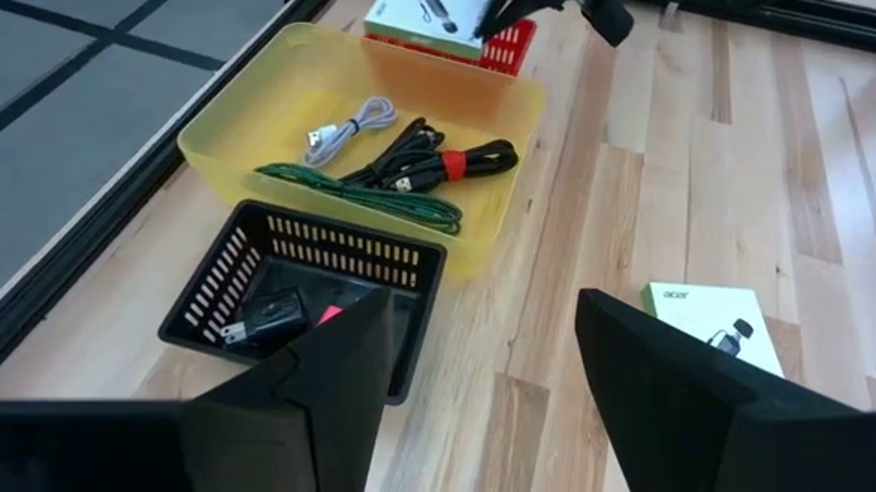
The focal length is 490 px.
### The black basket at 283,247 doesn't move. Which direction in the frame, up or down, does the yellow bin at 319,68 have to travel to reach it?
down

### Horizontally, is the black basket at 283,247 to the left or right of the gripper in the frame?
left

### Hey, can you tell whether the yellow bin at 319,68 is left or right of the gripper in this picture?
left

